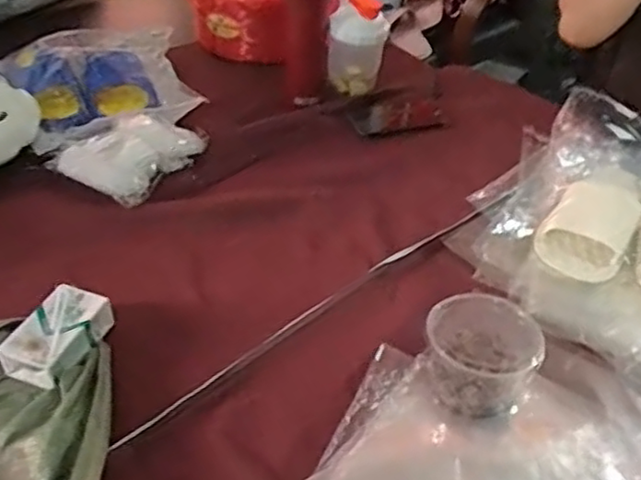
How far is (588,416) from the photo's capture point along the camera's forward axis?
68.4cm

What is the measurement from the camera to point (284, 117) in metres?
1.06

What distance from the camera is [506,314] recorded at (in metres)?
0.68

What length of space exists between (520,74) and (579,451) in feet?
5.93

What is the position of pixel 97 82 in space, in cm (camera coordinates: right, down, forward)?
(-34.0, -24.0, 103.2)

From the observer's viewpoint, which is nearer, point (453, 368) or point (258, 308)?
point (453, 368)

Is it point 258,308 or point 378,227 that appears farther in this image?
point 378,227

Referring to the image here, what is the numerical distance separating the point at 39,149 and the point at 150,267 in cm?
27.3

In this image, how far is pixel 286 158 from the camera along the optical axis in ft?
3.26

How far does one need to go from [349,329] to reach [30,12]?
36.55 inches

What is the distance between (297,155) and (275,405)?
41.9cm

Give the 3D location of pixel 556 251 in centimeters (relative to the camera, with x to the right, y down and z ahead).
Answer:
(29.8, 1.5, 85.6)

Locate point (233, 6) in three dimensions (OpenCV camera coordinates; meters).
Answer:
(-0.151, -0.406, 1.180)

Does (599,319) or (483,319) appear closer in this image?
(483,319)

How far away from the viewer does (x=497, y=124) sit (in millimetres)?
1072

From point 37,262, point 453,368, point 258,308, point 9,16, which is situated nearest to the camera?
point 453,368

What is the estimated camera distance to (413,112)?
1.14 metres

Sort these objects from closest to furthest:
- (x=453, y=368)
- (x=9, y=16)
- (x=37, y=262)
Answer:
(x=453, y=368) < (x=37, y=262) < (x=9, y=16)

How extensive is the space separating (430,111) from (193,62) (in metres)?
0.44

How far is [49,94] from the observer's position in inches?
39.40

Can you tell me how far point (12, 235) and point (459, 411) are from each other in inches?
23.92

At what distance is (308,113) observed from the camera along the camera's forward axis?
107.5 cm

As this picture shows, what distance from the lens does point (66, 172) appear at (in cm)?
93.0
